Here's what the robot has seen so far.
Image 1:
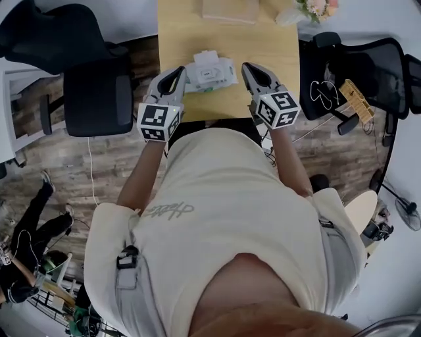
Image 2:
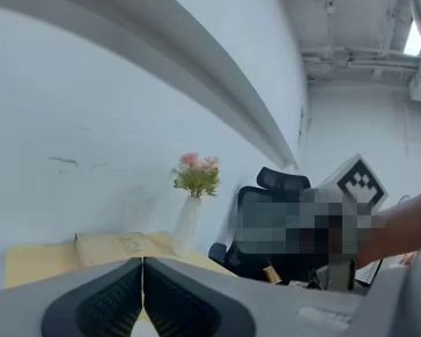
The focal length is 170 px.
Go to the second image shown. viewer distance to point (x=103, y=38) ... 37.3 centimeters
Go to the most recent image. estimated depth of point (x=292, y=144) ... 202.5 centimeters
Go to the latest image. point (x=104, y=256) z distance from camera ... 34.7 centimeters
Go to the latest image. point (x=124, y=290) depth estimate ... 7.0 centimeters
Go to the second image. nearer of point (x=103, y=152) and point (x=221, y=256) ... point (x=103, y=152)
